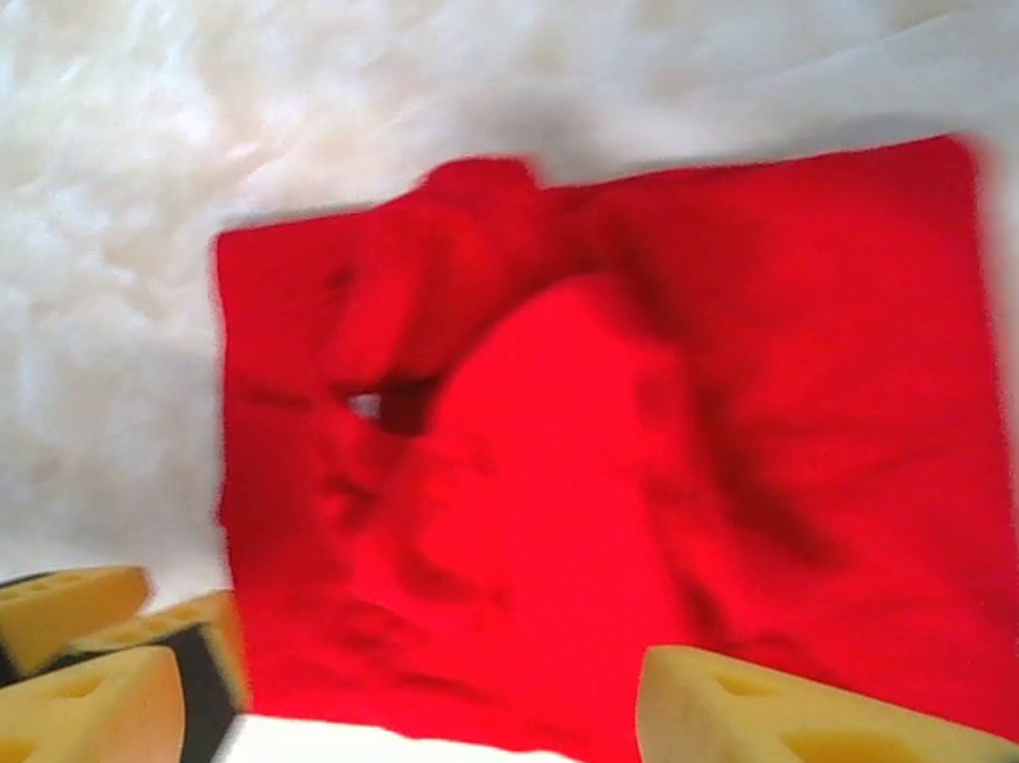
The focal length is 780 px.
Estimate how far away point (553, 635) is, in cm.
24.4
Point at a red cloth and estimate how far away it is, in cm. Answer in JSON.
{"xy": [689, 501], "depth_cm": 23.1}
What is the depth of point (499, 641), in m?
0.27
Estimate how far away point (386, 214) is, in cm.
27.3
